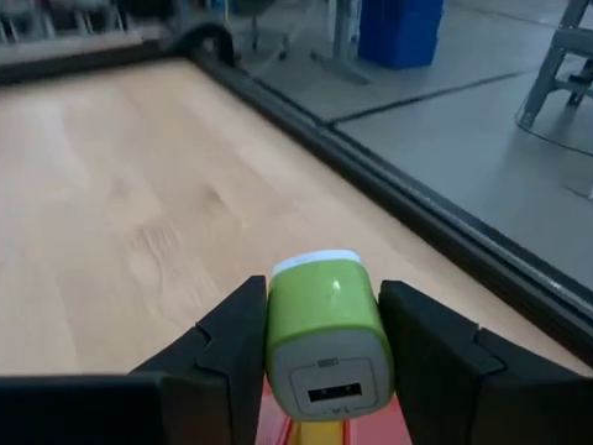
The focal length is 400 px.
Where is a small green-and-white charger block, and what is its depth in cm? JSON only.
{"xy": [325, 328], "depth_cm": 8.3}
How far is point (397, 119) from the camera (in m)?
2.474
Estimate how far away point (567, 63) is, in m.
2.451
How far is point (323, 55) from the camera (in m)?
3.366
